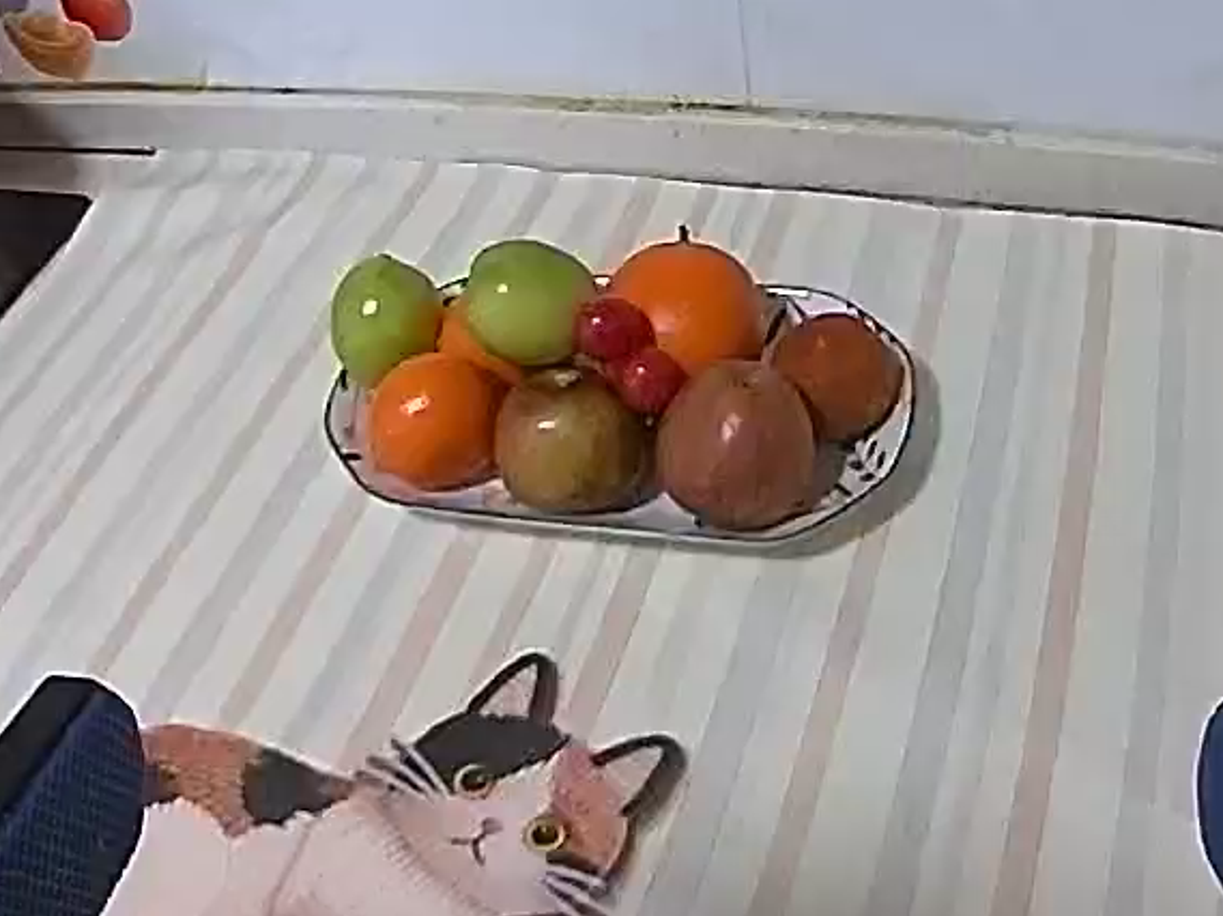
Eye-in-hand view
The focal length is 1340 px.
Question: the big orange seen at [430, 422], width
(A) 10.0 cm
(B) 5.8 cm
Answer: B

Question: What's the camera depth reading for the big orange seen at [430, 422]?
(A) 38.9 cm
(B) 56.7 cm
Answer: B

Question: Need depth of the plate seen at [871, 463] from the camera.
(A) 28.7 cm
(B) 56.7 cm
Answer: B

